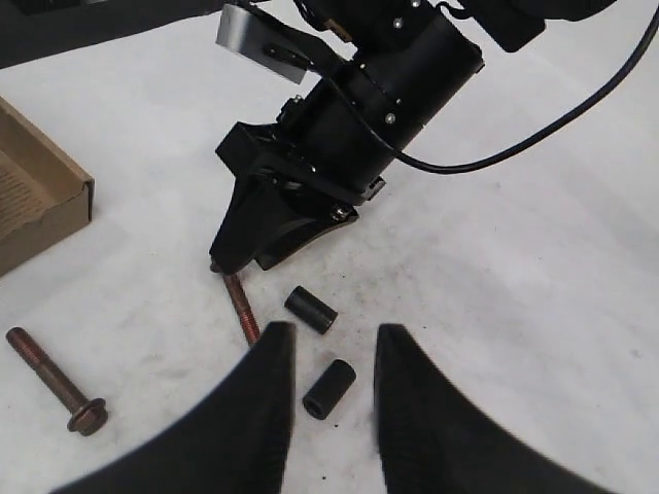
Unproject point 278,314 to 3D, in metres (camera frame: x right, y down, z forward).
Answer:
(-0.035, 0.060, 0.342)

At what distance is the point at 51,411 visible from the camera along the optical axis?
0.875 feet

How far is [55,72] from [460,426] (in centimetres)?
45.0

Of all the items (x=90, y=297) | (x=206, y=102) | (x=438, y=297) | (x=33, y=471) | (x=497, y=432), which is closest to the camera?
(x=497, y=432)

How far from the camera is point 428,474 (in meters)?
0.07

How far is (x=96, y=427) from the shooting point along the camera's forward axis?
0.864ft

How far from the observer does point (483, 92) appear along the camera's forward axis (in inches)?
23.98

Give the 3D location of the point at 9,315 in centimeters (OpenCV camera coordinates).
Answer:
(-18.1, 5.1, 29.0)

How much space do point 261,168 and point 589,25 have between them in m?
0.56

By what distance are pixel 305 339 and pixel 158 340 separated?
92 millimetres

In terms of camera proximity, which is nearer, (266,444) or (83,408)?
(266,444)

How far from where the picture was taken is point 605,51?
0.63 m

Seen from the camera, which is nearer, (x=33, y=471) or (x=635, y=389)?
(x=33, y=471)

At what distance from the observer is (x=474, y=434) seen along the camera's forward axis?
0.07m

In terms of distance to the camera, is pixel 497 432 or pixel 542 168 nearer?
pixel 497 432

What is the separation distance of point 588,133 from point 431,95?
447 millimetres

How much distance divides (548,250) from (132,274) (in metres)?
0.35

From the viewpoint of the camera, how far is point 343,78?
271mm

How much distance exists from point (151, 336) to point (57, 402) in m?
0.06

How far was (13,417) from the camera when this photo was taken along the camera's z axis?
260mm

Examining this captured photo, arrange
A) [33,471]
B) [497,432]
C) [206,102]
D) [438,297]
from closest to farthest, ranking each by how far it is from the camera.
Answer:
[497,432] → [33,471] → [438,297] → [206,102]

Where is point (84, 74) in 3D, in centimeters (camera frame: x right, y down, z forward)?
(-20.5, -12.6, 42.9)

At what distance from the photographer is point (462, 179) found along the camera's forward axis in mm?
493
